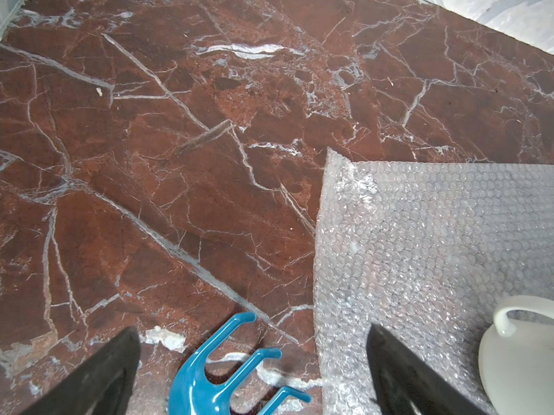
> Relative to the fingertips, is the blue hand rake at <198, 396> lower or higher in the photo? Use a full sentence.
In the photo, the blue hand rake at <198, 396> appears lower than the fingertips.
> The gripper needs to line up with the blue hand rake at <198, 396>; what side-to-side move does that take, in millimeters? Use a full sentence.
Lining my fingers up with the blue hand rake at <198, 396> takes a sideways move of 38 mm left.
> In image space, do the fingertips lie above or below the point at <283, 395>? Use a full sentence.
The fingertips appear above the point at <283, 395> in the photo.
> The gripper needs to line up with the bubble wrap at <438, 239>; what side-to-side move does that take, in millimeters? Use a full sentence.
Lining my fingers up with the bubble wrap at <438, 239> takes a sideways move of 198 mm right.
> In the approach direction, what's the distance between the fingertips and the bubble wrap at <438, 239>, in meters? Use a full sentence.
The gripper's remaining advance to be level with the bubble wrap at <438, 239> is 0.142 m.
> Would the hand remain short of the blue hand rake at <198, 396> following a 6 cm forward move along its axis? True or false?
false
